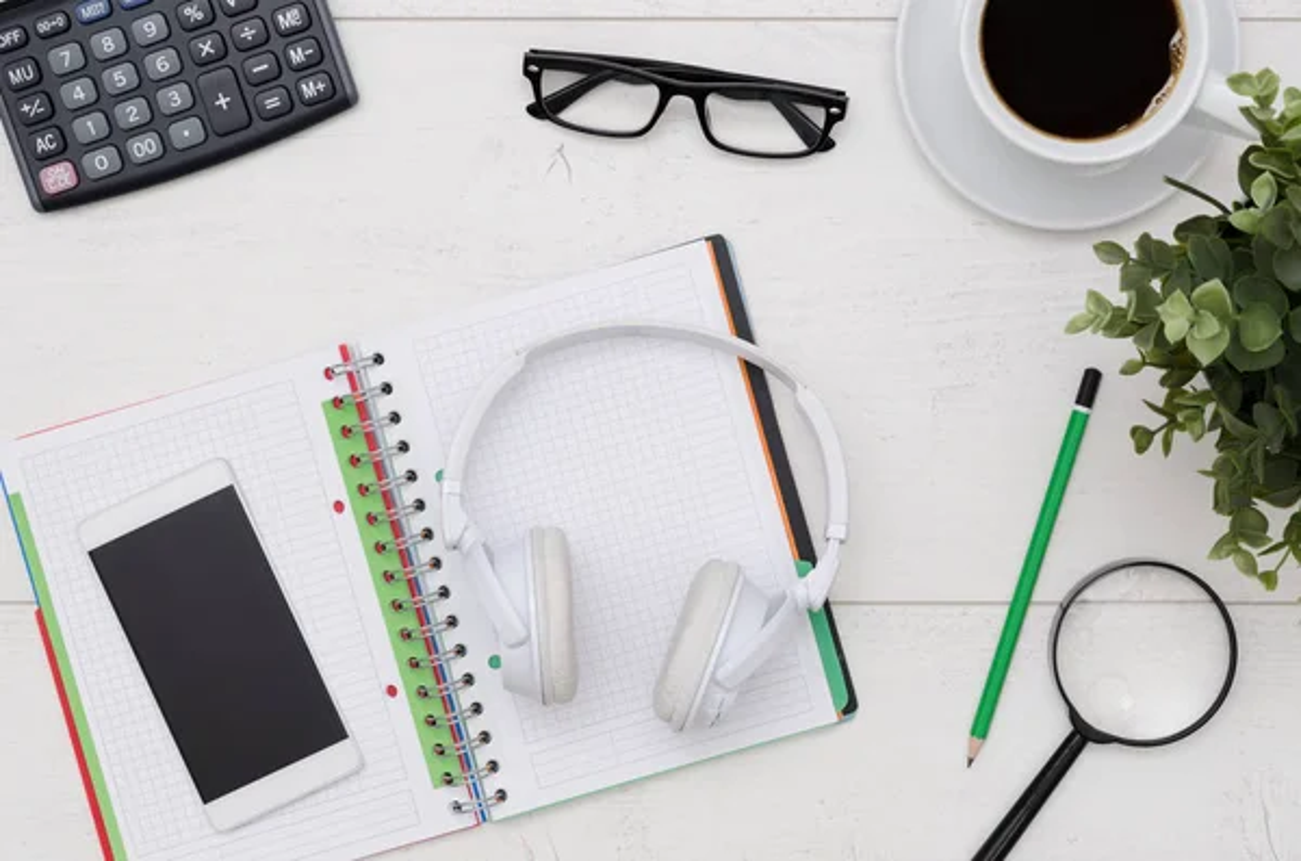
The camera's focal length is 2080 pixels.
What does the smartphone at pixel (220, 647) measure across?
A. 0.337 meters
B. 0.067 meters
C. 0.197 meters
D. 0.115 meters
B. 0.067 meters
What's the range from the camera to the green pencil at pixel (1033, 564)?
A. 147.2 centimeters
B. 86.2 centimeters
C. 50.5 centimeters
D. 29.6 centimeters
B. 86.2 centimeters
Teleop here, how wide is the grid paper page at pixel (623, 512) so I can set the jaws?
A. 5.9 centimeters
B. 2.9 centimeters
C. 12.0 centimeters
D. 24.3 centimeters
C. 12.0 centimeters
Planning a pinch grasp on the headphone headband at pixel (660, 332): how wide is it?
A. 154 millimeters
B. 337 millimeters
A. 154 millimeters
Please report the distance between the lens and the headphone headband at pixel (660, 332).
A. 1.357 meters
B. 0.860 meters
B. 0.860 meters
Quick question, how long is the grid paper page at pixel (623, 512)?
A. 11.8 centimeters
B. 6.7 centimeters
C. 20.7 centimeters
C. 20.7 centimeters
